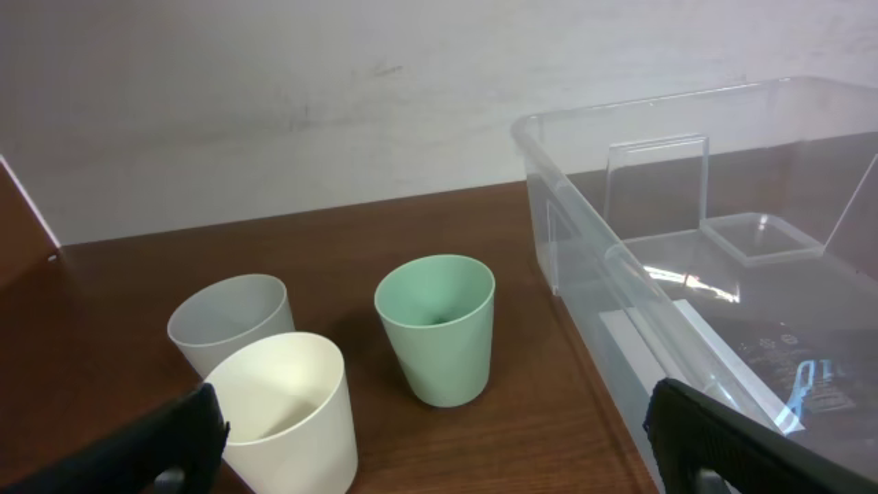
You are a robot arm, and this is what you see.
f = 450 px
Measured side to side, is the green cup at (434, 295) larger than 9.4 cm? no
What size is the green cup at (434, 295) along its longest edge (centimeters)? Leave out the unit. 10.1
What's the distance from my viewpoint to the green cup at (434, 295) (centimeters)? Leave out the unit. 32.6
